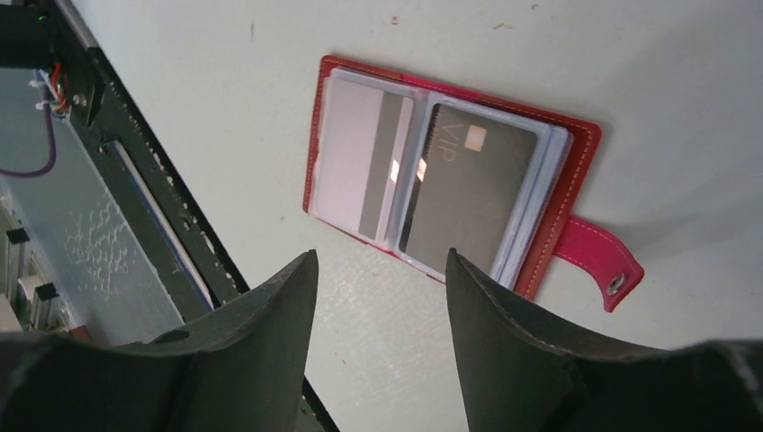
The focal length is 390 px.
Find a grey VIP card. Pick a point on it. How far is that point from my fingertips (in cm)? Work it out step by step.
Where the fingertips would meet: pixel (380, 260), depth ≈ 14.9 cm
Grey VIP card: pixel (478, 148), depth ≈ 18.3 cm
Forward = object depth - fingertip depth = 18.3 - 14.9 = 3.4 cm
Right of the fingertips ≈ 4.6 cm
Down from the fingertips ≈ -4.8 cm
Total distance = sqrt(forward^2 + right^2 + down^2) = sqrt(3.4^2 + 4.6^2 + (-4.8)^2) = 7.5 cm
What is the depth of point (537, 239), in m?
0.182
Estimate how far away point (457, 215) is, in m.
0.197
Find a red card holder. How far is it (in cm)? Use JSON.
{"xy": [568, 238], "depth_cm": 17.9}
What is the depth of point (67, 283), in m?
0.641
